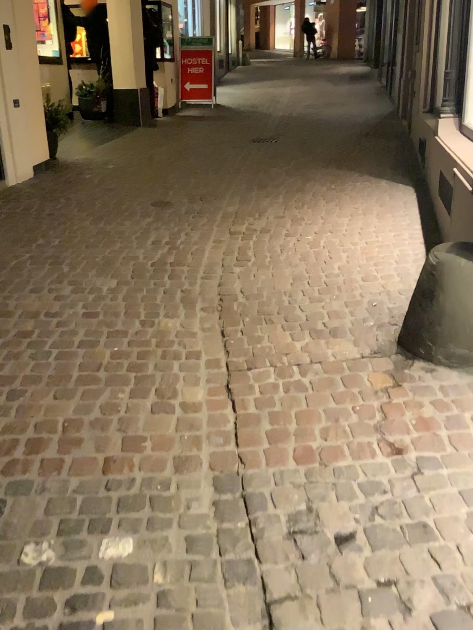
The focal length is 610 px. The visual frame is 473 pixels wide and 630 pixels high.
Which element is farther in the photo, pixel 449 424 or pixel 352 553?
pixel 449 424

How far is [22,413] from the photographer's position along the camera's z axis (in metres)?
2.32

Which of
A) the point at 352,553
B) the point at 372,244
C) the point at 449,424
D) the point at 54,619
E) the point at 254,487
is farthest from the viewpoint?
the point at 372,244

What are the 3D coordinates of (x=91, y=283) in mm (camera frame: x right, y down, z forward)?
(-834, -178, 3469)

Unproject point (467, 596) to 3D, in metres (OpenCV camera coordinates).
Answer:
(0.59, 0.72, 1.59)

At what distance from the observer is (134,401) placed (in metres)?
2.43

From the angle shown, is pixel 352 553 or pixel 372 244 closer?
pixel 352 553

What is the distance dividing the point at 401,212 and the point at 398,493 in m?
2.91

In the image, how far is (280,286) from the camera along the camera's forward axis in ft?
11.1

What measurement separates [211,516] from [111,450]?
47 centimetres

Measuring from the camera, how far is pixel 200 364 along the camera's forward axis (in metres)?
2.70

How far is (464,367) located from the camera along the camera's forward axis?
2534 millimetres

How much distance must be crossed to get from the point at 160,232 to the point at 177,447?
7.95 ft

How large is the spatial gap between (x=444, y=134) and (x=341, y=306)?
63.7 inches

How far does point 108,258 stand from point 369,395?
208 centimetres

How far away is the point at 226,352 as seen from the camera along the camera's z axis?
2784 millimetres

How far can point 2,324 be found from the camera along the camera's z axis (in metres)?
2.98

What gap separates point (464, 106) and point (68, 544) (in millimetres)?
3918

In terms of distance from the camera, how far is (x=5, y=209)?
15.9 feet

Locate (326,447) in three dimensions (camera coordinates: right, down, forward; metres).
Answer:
(0.31, 0.46, 2.14)

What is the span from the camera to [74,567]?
1.66 m

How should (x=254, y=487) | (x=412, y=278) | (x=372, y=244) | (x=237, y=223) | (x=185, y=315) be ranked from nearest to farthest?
(x=254, y=487) → (x=185, y=315) → (x=412, y=278) → (x=372, y=244) → (x=237, y=223)

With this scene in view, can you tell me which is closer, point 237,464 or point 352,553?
point 352,553
